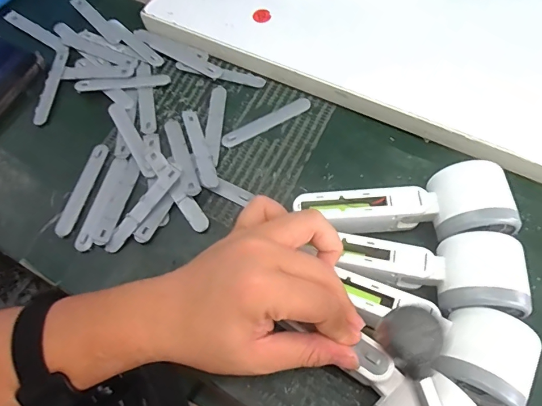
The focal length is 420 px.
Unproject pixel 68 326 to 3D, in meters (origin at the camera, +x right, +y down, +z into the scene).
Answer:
(-0.131, 0.080, 0.265)

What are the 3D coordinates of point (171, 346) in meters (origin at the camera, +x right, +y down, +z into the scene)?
(-0.063, 0.090, 0.257)

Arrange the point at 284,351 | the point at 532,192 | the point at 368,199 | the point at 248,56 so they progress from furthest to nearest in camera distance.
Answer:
1. the point at 248,56
2. the point at 532,192
3. the point at 368,199
4. the point at 284,351

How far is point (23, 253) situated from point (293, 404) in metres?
0.264

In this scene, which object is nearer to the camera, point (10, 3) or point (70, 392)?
point (70, 392)

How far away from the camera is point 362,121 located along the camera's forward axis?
409 mm

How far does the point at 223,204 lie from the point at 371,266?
144mm

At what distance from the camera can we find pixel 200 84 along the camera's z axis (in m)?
0.436

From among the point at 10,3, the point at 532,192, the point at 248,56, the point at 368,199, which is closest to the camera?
the point at 368,199

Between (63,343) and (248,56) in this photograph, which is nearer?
(63,343)

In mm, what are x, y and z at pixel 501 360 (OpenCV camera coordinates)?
(154, 106, 280)

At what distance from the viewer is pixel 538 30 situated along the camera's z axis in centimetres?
44.8

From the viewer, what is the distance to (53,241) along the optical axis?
36.5 cm

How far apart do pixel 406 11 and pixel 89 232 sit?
1.301 feet

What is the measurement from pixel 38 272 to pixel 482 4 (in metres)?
0.519

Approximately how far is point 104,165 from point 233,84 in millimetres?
154

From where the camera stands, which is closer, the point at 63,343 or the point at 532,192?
the point at 63,343

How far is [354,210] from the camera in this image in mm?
325

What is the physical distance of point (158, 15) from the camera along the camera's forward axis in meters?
0.450

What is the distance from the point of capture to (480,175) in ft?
1.077

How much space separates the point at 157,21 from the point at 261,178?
0.220 m

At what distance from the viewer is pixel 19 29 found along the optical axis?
49.9 centimetres

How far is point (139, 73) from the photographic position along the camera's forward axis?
0.444 meters
